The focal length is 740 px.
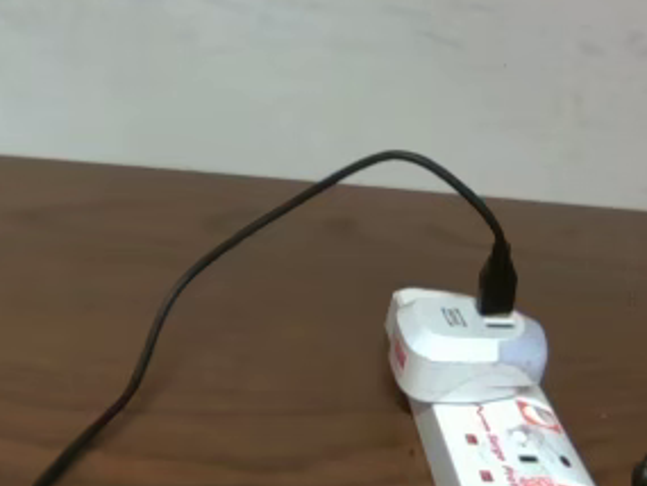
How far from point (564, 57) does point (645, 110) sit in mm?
86

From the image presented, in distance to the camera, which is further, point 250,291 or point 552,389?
point 250,291

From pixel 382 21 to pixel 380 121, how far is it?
79 mm

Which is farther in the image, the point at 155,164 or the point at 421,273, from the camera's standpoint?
the point at 155,164

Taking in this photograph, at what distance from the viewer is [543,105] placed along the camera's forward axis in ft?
2.040

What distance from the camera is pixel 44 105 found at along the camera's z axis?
1.887ft

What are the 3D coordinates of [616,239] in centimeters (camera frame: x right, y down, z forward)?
(22.9, -0.2, 61.2)

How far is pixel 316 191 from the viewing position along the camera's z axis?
1.867ft

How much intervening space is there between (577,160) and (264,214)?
274 millimetres

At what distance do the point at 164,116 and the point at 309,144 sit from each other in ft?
0.395

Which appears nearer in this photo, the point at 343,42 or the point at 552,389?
the point at 552,389

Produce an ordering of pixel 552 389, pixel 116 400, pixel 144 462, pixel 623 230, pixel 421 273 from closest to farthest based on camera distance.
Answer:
1. pixel 144 462
2. pixel 116 400
3. pixel 552 389
4. pixel 421 273
5. pixel 623 230

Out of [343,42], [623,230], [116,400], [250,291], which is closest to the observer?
[116,400]

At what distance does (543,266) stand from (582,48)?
0.597ft

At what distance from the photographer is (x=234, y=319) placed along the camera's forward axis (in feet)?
1.421

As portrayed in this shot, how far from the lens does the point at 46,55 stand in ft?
1.831

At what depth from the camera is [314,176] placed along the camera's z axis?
0.628 m

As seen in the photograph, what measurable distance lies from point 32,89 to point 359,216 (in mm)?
276

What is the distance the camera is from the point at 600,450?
37.7 centimetres

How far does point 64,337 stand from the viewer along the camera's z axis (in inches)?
15.44

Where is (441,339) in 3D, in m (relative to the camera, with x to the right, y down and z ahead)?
(0.052, 0.044, 0.338)

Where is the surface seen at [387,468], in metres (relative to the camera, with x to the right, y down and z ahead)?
(0.029, 0.105, 0.341)

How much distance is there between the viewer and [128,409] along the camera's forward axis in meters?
0.348
